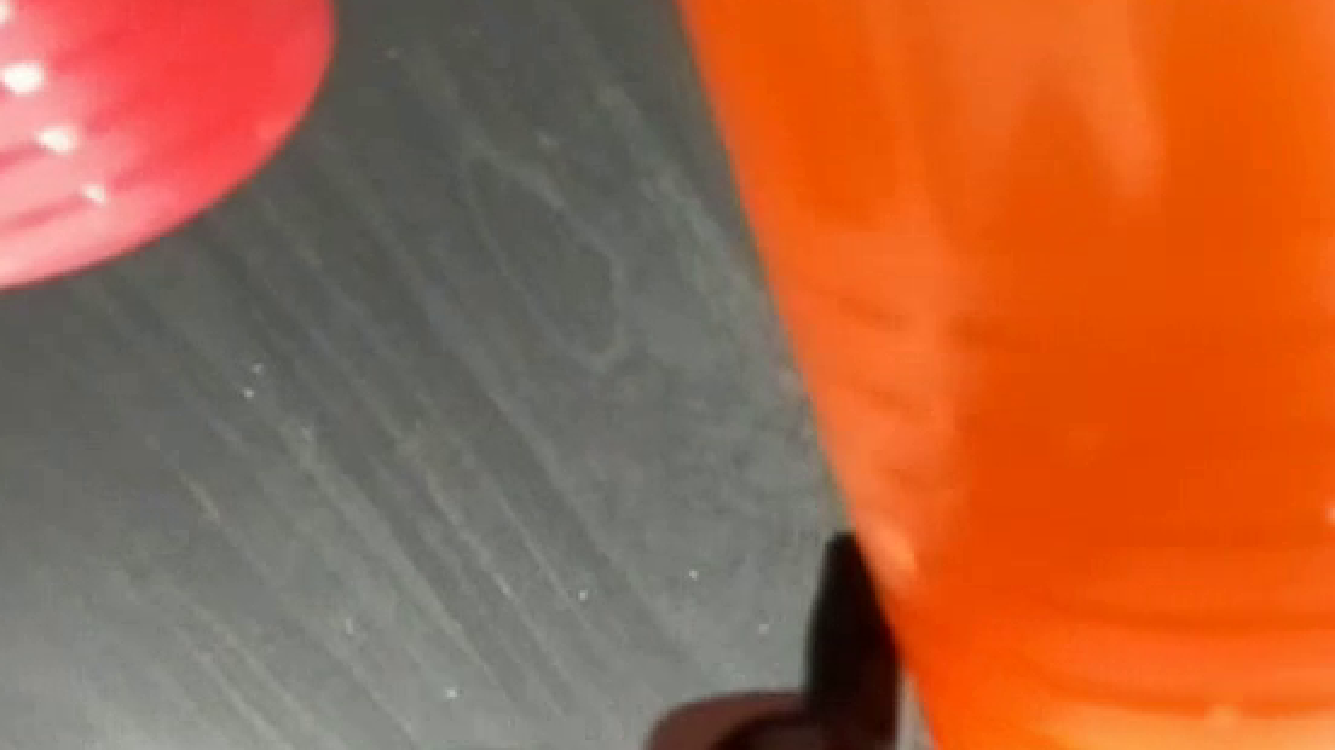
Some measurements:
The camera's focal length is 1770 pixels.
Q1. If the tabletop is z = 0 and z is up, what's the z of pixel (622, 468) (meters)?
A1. 0.000 m

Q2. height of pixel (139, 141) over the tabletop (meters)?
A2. 0.052 m

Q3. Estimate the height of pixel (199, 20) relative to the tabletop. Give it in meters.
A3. 0.045 m

